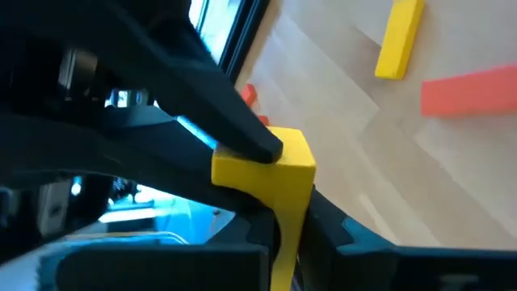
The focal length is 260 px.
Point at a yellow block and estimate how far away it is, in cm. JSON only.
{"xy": [405, 31], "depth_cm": 25.1}
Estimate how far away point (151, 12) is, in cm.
6.9
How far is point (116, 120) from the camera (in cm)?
8.5
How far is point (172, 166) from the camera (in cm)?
8.7
